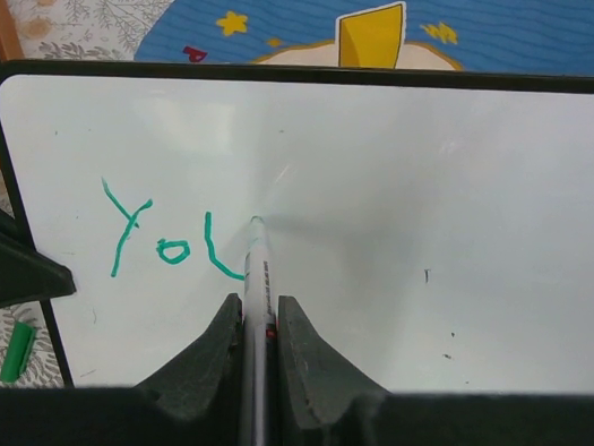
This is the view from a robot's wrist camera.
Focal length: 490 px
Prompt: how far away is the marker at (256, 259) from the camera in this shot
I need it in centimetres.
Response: Approximately 17.6cm.

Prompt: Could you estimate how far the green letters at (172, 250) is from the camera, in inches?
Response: 8.8in or so.

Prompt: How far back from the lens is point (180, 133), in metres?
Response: 0.196m or so.

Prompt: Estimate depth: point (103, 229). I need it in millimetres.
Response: Approximately 221mm.

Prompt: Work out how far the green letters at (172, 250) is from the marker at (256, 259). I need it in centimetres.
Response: About 6.3cm, straight-line.

